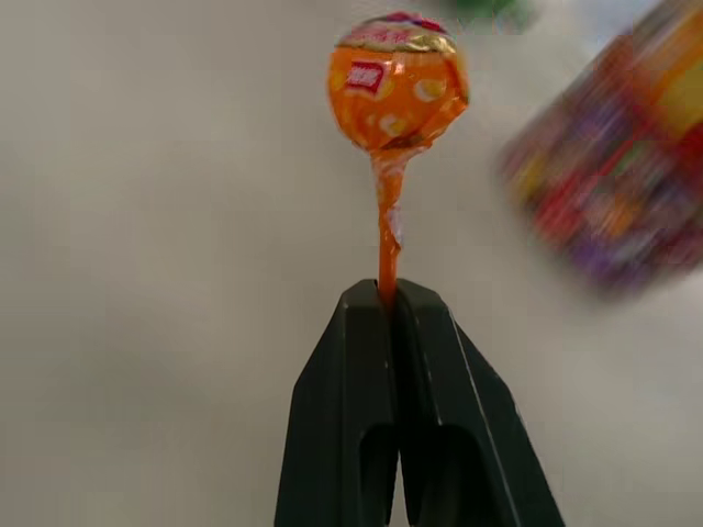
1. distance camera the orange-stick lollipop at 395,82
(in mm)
93 millimeters.
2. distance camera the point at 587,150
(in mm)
216 millimeters.
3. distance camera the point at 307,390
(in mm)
64 millimeters.
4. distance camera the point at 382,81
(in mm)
94 millimeters.
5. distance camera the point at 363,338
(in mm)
69 millimeters.
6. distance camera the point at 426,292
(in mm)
82 millimeters.
